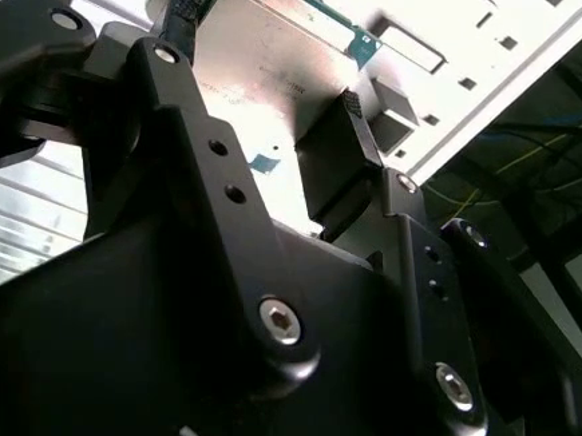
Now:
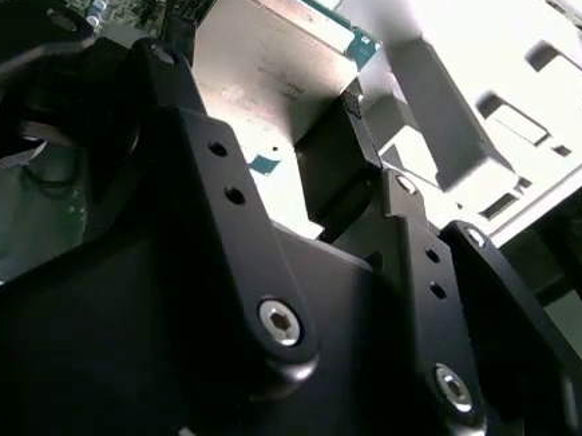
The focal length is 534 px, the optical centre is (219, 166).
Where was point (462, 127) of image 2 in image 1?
hidden
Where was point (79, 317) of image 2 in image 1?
on the gripper
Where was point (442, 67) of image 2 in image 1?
out of view
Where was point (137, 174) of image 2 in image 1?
on the gripper
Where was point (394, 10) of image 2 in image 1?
out of view
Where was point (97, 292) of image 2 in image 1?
on the gripper
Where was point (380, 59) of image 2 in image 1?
out of view
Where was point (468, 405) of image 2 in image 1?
on the gripper
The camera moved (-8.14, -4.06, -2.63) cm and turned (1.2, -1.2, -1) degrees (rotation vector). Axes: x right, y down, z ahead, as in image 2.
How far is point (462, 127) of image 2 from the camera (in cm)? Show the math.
Same point in image 1: hidden, so can't triangulate
Depth by eye ~ 28.6 cm
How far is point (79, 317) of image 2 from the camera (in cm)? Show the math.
Same point in image 1: it moves with the camera, so can't triangulate
Depth by eye ~ 6.4 cm
